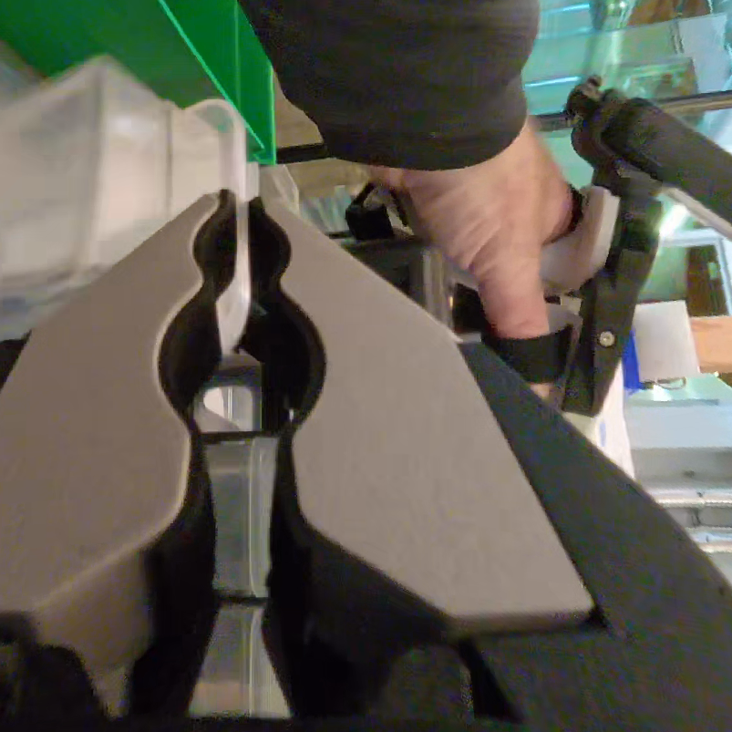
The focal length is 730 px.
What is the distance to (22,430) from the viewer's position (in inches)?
3.04

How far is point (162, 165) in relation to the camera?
0.196 meters

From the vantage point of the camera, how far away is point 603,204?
32.4 cm

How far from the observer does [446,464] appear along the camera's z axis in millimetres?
82

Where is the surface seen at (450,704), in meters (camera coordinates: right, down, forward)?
(0.006, 0.025, 0.063)

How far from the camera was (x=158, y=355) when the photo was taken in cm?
8.9

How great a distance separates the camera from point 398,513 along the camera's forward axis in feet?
0.250

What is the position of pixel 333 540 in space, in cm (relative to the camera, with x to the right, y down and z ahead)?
(-0.4, 1.6, 7.3)

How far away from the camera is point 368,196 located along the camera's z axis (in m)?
0.354

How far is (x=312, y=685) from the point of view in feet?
0.863

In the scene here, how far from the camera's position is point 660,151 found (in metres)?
0.325
